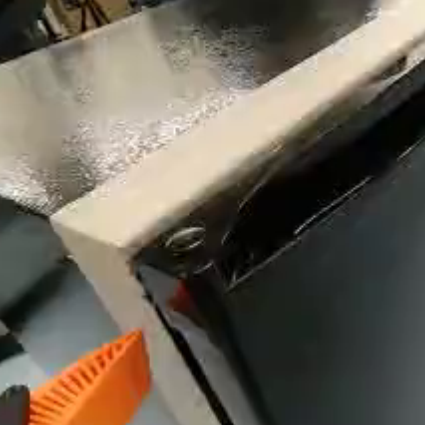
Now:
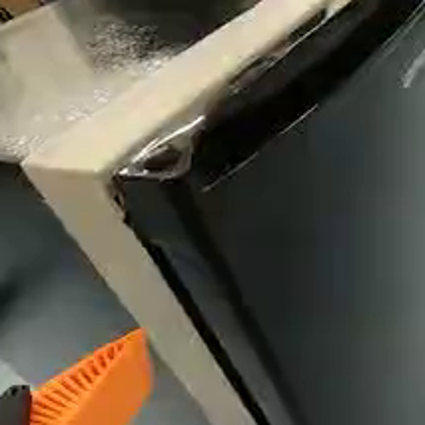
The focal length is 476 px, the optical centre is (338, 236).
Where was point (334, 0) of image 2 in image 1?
[412, 51]
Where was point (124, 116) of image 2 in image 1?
[163, 175]
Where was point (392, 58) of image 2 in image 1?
out of view
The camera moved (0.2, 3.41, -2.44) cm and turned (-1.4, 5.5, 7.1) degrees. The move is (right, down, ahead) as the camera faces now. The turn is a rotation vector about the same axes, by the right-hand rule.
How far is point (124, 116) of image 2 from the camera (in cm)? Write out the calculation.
Match in image 1: (163, 175)
Lens distortion: small
Without the rotation = (163, 175) rotated by (1.4, -5.5, -7.1) degrees = (101, 186)
Parallax in y = 186 - 116 = 70 px
Pixels from centre = 186 - 236 = -50 px
Depth = (focal length * move down - pixels from centre * move ahead) / parallax = (476 * 3.41 - (-50) * (-2.44)) / 70 = (1623.16 - 122) / 70 = 1501.16 / 70 = 21.4 cm
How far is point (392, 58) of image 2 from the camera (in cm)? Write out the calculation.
Match in image 1: out of view, so can't triangulate
Estimated depth ≈ 30.4 cm
